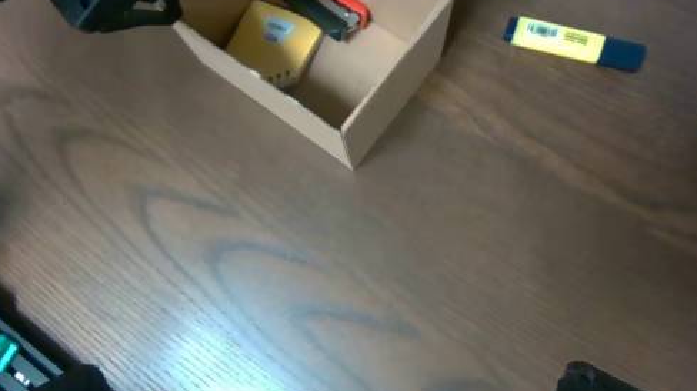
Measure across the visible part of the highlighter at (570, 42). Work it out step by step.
True span ~ 11.6 cm
Endpoints: (507, 28), (643, 60)
Apparent span = sqrt((643 - 507)**2 + (60 - 28)**2) = 140 px
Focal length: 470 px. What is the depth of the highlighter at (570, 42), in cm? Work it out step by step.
Distance = focal length * true span / apparent span = 470 * 11.6 / 140 = 38.9 cm
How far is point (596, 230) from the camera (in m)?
0.392
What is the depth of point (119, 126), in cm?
47.0
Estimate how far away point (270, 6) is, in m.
0.448
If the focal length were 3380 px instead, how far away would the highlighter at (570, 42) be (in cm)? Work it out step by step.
Distance = focal length * true span / apparent span = 3380 * 11.6 / 140 = 280.1 cm
